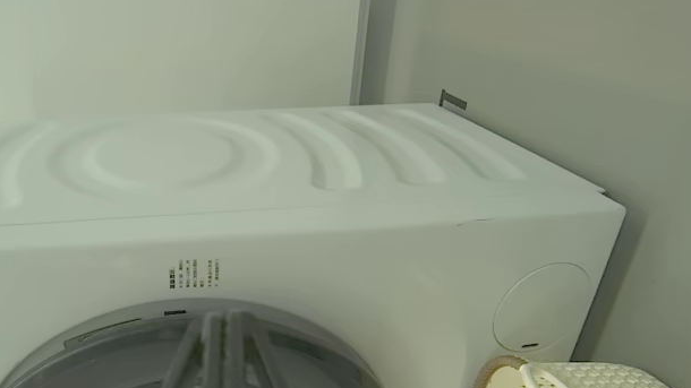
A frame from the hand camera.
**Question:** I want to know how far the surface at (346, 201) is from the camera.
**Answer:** About 54.7 cm.

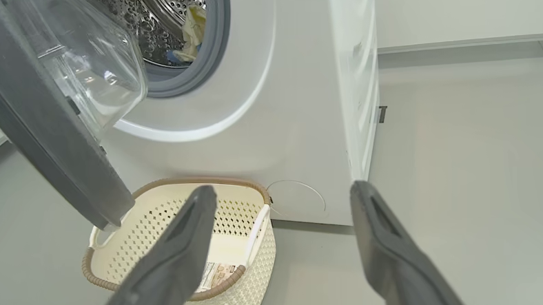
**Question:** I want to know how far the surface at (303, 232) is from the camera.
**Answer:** About 63.7 cm.

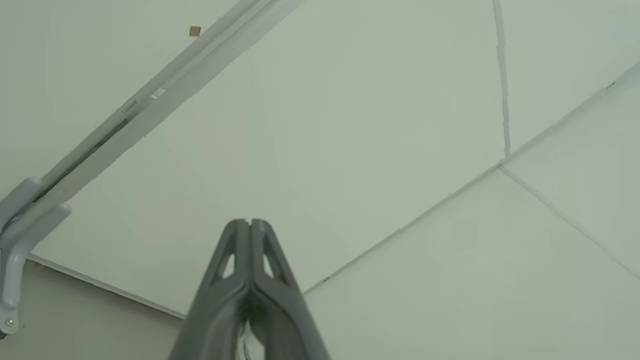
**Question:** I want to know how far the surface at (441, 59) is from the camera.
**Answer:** About 94.2 cm.

